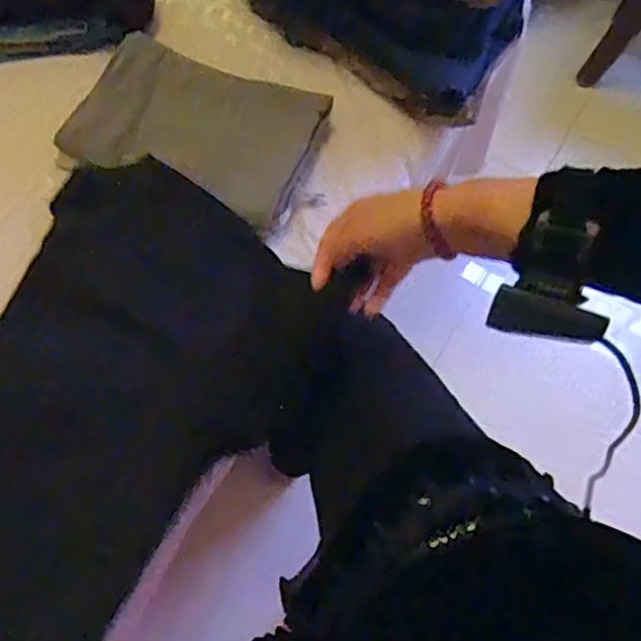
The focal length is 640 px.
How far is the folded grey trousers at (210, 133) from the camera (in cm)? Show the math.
Edges: (89, 91), (305, 171)
Real span ≈ 24.7 cm
Apparent span = sqrt((305 - 89)^2 + (171 - 91)^2) = 230 px
Distance from the camera = focal length * real span / apparent span = 640 * 24.7 / 230 = 68.7 cm
